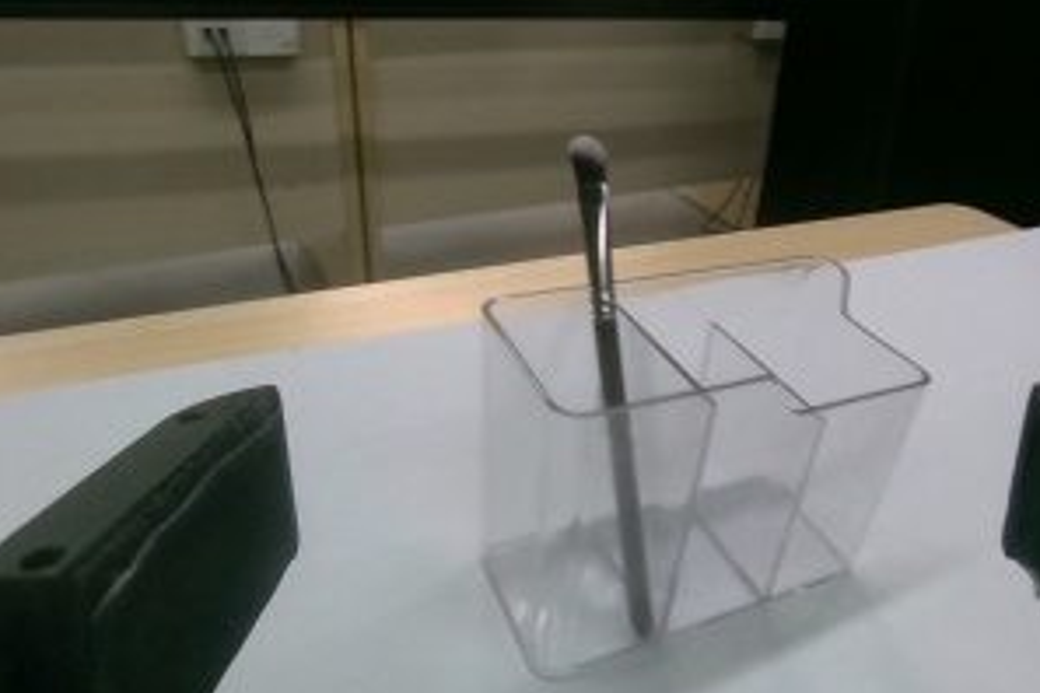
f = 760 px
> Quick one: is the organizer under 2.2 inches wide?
no
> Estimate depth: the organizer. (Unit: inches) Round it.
Roughly 8 inches.
